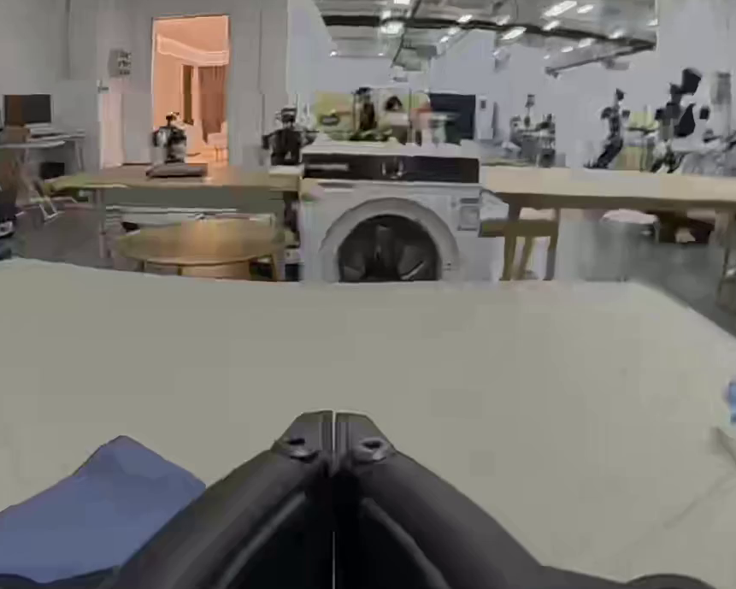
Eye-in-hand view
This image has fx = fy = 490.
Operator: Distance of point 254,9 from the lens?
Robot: 5.485 meters.
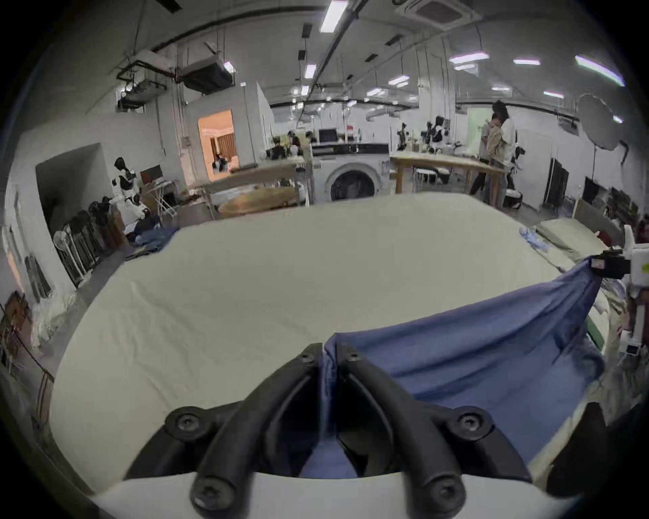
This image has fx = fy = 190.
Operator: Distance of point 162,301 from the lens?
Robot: 0.380 meters.
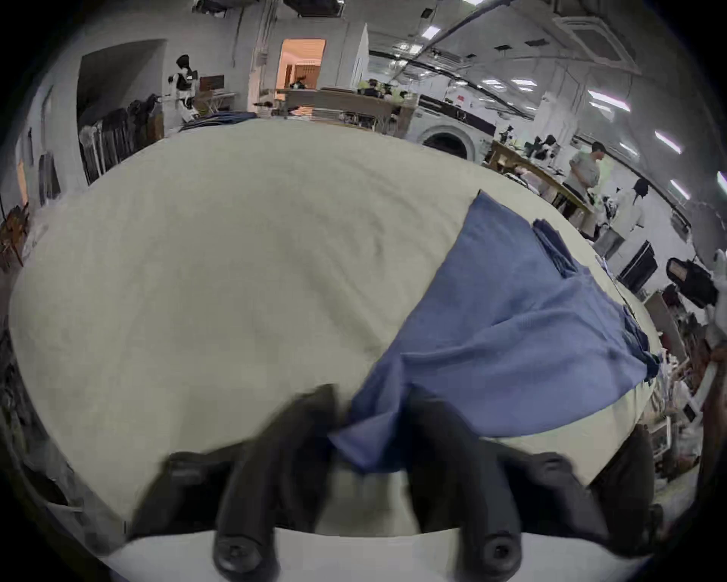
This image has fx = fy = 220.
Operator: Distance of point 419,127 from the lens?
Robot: 1.074 meters.
